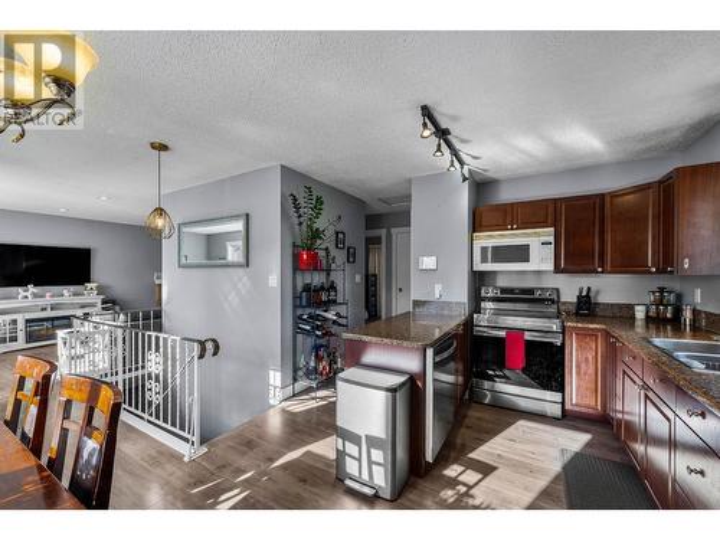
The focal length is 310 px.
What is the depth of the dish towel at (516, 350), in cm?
280.3
